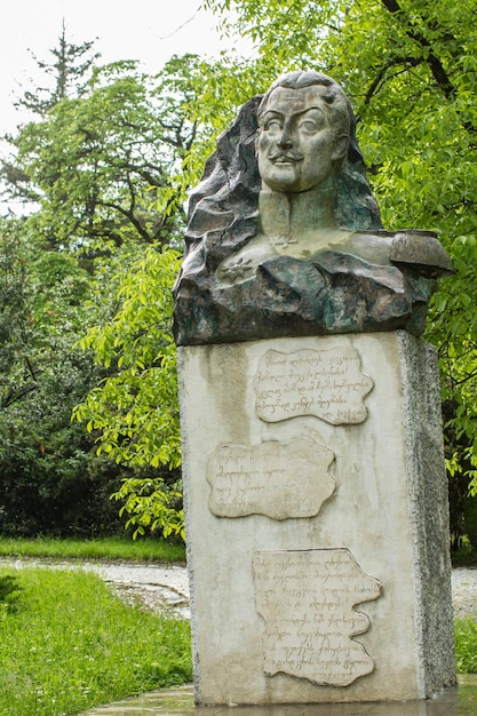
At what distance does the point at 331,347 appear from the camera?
564cm

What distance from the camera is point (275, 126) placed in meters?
5.85

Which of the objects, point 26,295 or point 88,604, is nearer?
point 88,604

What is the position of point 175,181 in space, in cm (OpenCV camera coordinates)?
(-59, -166, 1188)

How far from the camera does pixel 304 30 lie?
470 inches

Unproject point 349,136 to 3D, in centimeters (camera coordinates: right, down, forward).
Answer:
(52, -105, 598)

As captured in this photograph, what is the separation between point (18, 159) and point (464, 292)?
25.3 metres

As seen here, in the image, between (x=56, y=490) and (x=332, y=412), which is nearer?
(x=332, y=412)

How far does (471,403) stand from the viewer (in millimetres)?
10555

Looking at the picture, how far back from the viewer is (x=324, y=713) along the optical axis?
5.26 m

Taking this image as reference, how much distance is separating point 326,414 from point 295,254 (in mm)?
773

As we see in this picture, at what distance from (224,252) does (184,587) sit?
10485mm

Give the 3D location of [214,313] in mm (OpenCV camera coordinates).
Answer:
(-109, -200, 5750)

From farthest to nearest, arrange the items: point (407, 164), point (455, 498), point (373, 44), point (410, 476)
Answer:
1. point (455, 498)
2. point (373, 44)
3. point (407, 164)
4. point (410, 476)

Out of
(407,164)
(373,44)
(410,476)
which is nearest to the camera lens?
(410,476)

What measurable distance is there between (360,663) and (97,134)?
25.5 metres

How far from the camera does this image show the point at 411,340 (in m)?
5.68

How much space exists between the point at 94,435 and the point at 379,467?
16.7 m

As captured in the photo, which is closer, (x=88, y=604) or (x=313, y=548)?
(x=313, y=548)

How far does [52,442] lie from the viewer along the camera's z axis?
21.6 meters

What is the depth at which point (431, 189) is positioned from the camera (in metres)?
8.87

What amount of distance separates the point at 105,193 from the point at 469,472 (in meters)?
19.1

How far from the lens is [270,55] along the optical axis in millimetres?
12141
